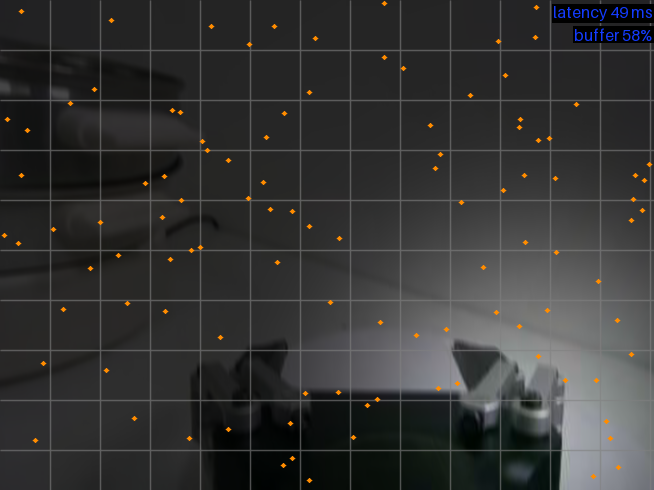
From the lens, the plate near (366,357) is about 40 centimetres away.
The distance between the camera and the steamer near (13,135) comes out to 26 centimetres.
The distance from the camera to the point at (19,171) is 27 centimetres.
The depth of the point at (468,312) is 57 centimetres.
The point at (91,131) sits 27 centimetres from the camera.
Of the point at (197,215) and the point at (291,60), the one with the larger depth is the point at (197,215).
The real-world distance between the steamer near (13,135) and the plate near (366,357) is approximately 31 centimetres.
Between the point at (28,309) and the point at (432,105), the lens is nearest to the point at (28,309).
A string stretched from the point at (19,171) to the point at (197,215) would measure 45 centimetres.
